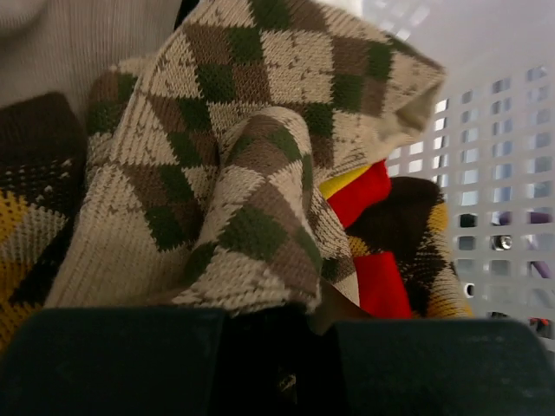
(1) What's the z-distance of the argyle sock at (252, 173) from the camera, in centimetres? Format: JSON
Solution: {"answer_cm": 8.7}
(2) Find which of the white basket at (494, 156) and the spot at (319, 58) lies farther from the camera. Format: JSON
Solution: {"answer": "white basket at (494, 156)"}
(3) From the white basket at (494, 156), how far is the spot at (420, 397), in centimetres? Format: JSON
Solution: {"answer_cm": 14.9}
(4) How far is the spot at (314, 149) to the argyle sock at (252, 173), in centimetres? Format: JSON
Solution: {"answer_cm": 4.0}
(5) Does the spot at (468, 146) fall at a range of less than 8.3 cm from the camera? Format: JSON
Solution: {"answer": false}
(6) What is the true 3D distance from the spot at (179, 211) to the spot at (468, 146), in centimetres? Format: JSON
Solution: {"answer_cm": 13.6}
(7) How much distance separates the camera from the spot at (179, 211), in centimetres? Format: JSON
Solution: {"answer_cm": 9.7}
